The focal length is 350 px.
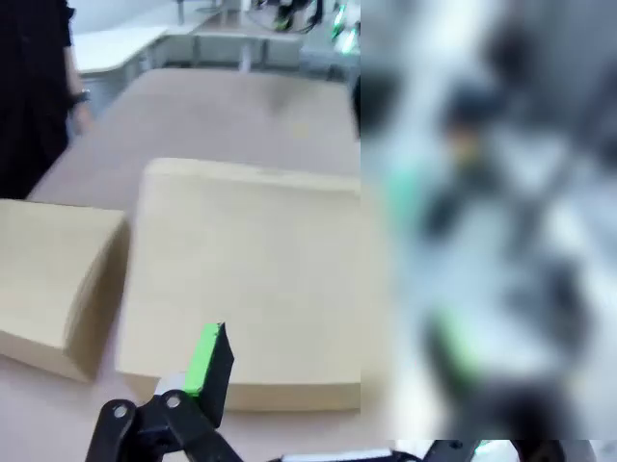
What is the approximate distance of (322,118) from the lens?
0.784m

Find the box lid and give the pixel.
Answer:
(252, 279)

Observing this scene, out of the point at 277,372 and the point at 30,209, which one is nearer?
the point at 277,372

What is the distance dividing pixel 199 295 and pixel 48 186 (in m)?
0.436

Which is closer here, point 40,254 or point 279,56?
point 40,254

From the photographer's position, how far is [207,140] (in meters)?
0.656

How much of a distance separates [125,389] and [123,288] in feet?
0.430

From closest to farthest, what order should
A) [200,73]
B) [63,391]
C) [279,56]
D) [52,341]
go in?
[52,341]
[63,391]
[200,73]
[279,56]

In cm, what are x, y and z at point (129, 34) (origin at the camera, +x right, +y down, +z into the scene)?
(-96.8, -109.6, 149.7)

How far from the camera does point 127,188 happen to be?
1.717 feet

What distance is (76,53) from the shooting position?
1.233 m

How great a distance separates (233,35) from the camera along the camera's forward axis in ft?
6.742

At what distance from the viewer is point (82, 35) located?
1.499 m

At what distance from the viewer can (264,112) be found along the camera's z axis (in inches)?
30.39

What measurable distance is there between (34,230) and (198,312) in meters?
0.234

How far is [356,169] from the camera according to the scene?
654 millimetres

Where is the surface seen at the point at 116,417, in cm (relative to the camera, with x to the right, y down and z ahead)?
(-5.6, 5.3, 8.1)

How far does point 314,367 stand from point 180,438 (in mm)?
214
